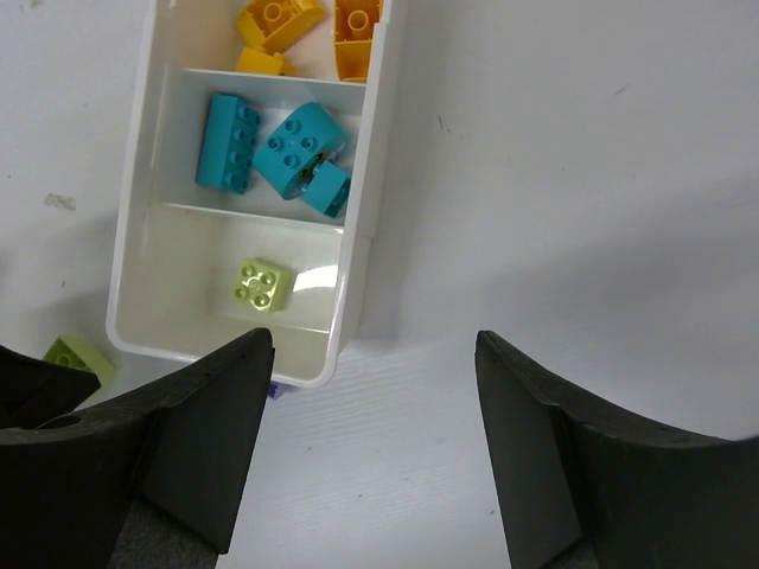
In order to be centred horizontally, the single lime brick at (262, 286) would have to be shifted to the right.
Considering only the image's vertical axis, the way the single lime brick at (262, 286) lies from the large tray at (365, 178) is down.
